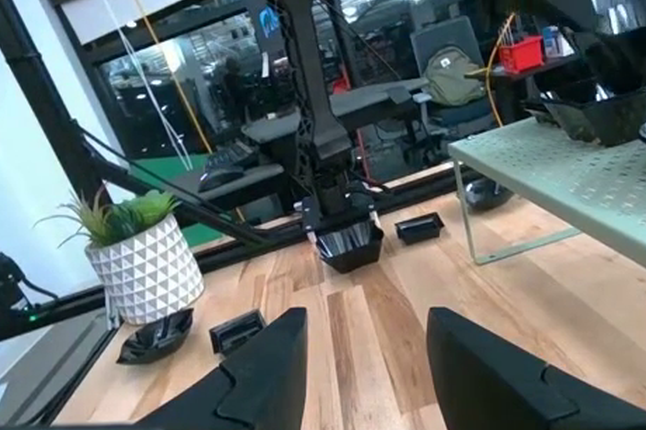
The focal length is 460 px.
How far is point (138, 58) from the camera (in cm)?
322.7
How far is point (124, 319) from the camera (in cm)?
67.4
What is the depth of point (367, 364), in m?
0.406
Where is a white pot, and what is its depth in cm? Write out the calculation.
Position in the image: (148, 271)
Edge pixels: (105, 291), (190, 253)
Apparent span = sqrt((190 - 105)^2 + (291 - 253)^2) = 93 px
Real span ≈ 12.7 cm
Distance = focal length * real span / apparent span = 460 * 12.7 / 93 = 62.8 cm
